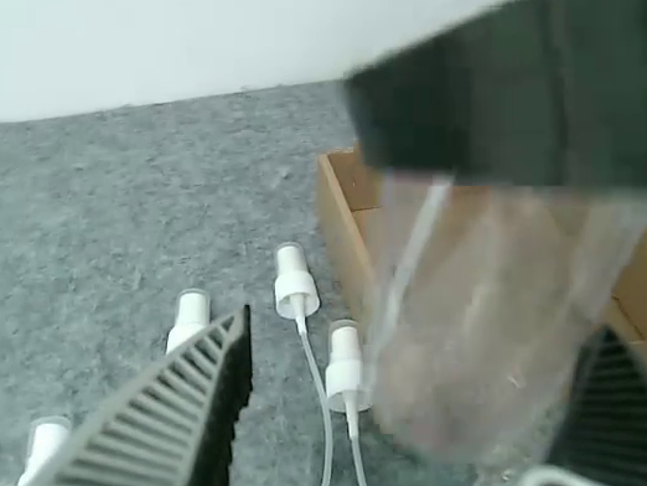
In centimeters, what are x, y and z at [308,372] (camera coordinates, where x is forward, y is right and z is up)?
(26.1, -0.7, -6.0)

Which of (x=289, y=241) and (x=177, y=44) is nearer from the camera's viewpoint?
(x=289, y=241)

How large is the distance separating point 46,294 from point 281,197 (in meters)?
0.14

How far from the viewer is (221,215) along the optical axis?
33.1 cm

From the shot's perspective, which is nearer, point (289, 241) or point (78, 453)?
point (78, 453)

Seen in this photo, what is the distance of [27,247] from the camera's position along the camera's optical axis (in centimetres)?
31.4

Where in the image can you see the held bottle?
(475,339)

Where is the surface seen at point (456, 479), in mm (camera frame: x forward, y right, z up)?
(232, 54, -96)

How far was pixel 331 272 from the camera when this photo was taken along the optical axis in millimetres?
304

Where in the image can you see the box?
(345,206)

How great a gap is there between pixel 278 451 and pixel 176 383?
152 mm

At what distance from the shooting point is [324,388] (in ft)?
0.84

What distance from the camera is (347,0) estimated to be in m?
0.49

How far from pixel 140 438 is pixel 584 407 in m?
0.07

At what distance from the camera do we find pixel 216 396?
0.10 metres

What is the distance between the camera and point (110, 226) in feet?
1.06

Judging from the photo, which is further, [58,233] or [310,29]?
[310,29]

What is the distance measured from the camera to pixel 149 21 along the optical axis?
0.46 m

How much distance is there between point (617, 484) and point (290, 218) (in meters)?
0.26
